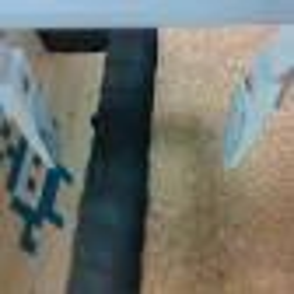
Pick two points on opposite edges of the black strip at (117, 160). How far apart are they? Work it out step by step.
Physical size ≈ 2.4 cm
Opposite edges: (92, 159), (144, 163)
Size in the image = sqrt((144 - 92)^2 + (163 - 159)^2) = 52 px
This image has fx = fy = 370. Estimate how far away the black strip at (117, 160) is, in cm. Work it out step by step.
Depth = focal length * physical size / size in the image = 370 * 2.4 / 52 = 17.1 cm
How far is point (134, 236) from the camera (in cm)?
15.3
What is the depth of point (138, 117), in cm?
18.1
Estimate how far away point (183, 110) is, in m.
0.36
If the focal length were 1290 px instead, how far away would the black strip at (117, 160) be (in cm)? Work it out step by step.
Depth = focal length * physical size / size in the image = 1290 * 2.4 / 52 = 59.5 cm
